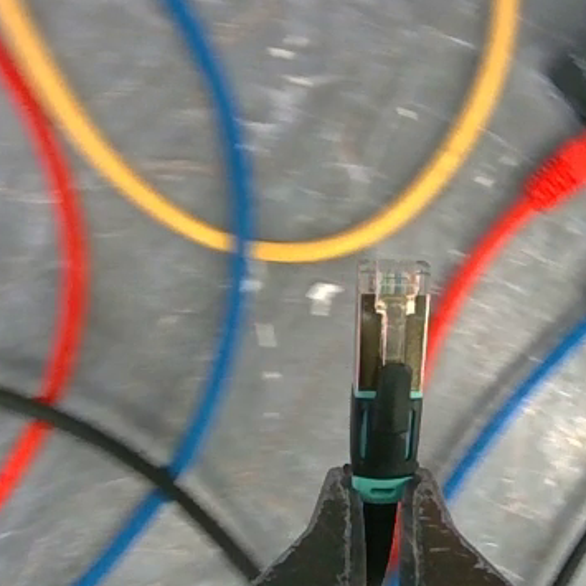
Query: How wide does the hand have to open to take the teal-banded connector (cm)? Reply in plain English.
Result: 1.2 cm or so.
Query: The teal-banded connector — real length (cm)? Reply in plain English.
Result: I make the teal-banded connector about 4.1 cm.
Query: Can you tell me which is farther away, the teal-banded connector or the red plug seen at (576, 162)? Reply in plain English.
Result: The red plug is the farther one.
